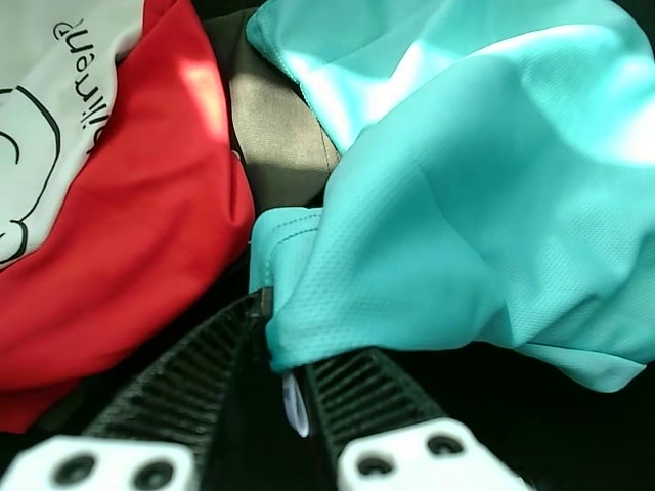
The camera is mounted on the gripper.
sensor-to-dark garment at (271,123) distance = 27 cm
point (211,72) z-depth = 26 cm
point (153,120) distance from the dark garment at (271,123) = 7 cm
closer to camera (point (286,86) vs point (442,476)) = Point (442,476)
